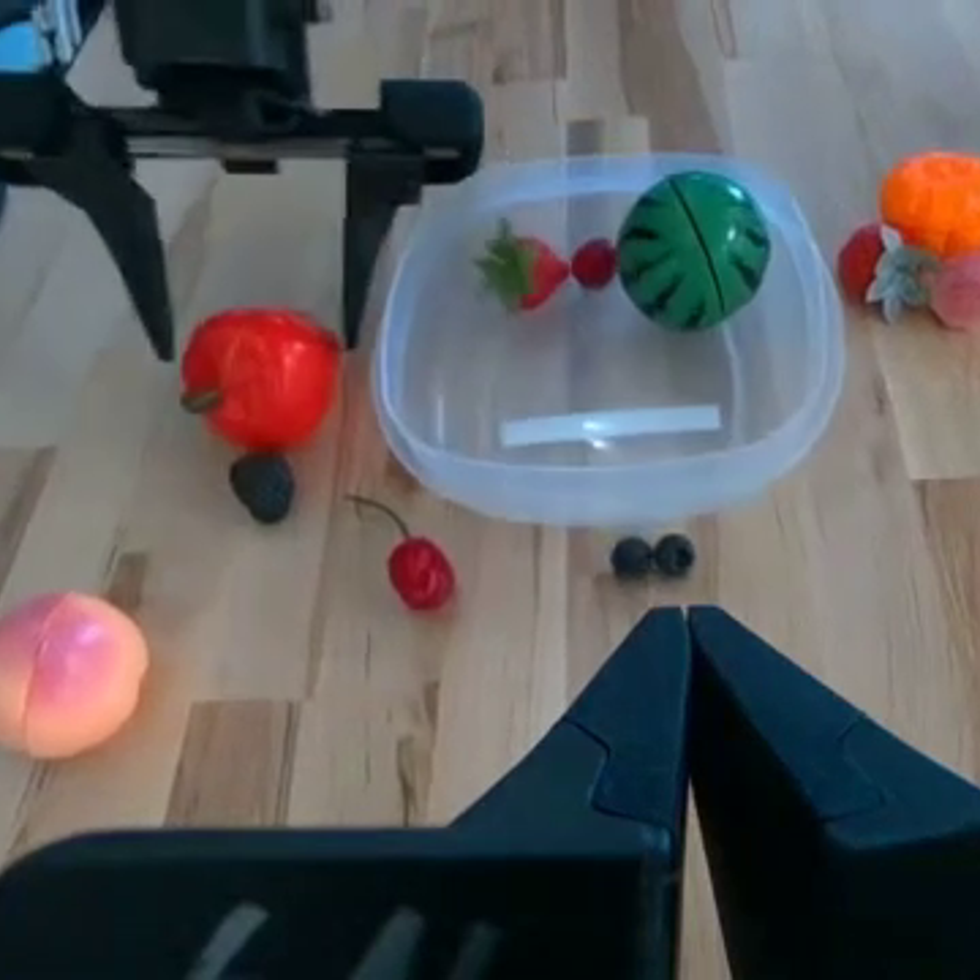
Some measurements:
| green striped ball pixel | 695,246 |
